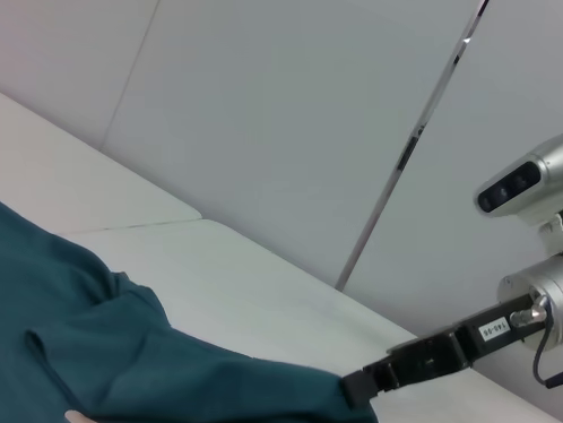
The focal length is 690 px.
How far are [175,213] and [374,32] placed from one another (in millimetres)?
314

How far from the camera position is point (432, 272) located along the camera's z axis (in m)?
0.796

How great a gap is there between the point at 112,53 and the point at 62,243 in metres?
0.457

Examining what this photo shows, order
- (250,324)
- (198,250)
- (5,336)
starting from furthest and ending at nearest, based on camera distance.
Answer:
(198,250) > (250,324) > (5,336)

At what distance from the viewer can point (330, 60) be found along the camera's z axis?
0.816 meters

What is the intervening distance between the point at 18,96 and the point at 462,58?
0.613 metres

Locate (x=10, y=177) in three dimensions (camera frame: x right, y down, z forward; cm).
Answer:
(-26.9, -3.4, 68.1)

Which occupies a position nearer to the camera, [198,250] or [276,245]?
[198,250]

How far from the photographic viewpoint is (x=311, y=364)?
57.6 cm

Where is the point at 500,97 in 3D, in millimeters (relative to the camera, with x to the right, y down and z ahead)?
(236, -123, 755)

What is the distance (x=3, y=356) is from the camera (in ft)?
1.265

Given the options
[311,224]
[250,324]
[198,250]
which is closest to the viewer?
[250,324]

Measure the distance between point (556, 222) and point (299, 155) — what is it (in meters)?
0.378

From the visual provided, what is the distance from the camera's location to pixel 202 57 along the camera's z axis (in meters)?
0.874

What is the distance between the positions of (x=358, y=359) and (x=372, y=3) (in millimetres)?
406

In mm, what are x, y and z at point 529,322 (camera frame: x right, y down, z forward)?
(163, 73, 463)

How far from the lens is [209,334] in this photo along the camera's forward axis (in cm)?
54.3

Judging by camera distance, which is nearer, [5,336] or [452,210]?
[5,336]

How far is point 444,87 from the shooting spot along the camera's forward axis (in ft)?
2.547

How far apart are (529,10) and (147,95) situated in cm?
47.4

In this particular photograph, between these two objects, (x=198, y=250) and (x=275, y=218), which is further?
(x=275, y=218)

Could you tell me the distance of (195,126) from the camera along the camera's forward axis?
0.886 metres

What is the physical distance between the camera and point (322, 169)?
830 millimetres
